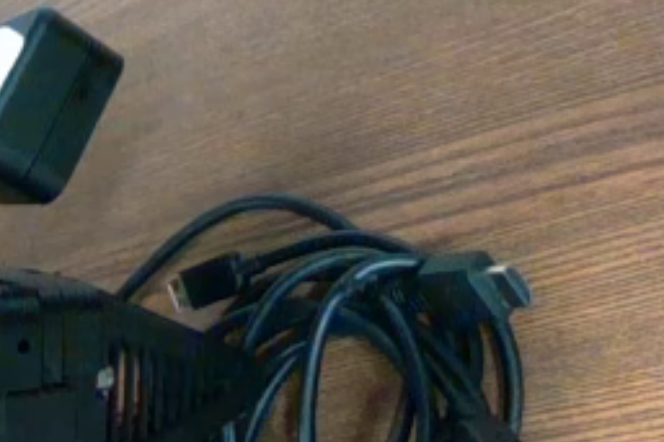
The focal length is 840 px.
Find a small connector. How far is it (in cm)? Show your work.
Location: (476, 290)
Edge pixels: (418, 299), (519, 276)
Span in pixels = √((519 - 418)² + (299 - 276)²) = 104 px
Physical span ≈ 3.0 cm
Distance = focal length · physical span / span in pixels = 840 · 3.0 / 104 = 24.2 cm
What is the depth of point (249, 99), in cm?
34.2
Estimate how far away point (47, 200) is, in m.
0.200
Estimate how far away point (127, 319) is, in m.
0.209
